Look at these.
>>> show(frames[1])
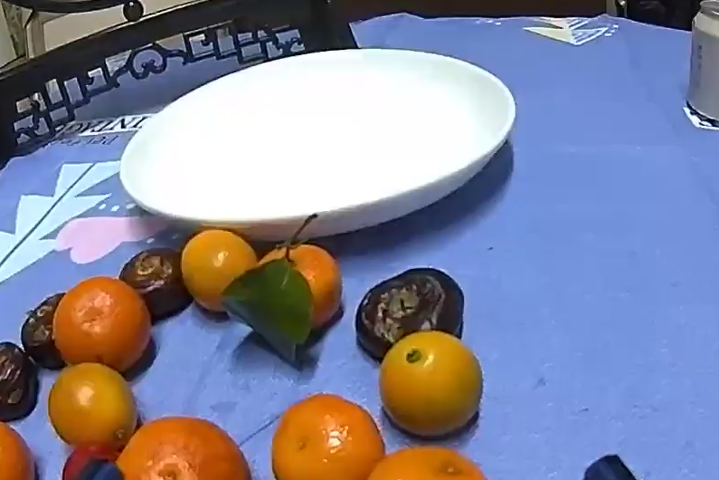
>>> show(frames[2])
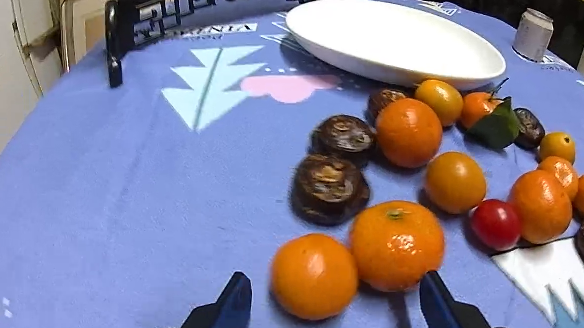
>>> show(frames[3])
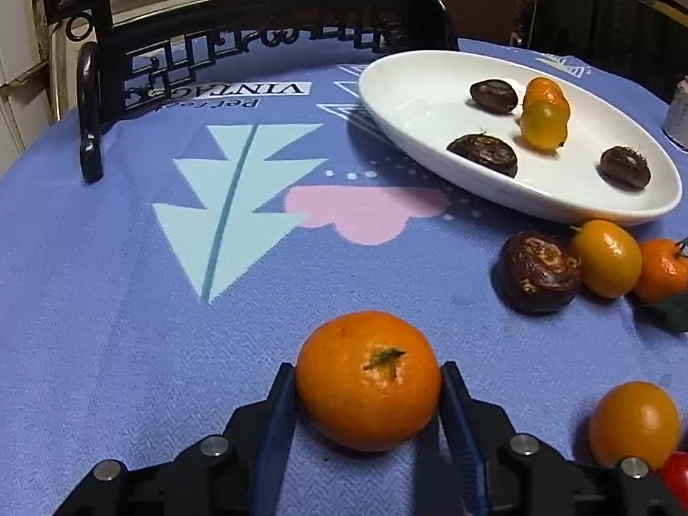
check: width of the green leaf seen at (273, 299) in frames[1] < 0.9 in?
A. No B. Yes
A.
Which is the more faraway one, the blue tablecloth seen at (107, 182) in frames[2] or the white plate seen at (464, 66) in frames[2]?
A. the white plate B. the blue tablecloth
A.
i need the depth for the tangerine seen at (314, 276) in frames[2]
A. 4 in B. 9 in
A.
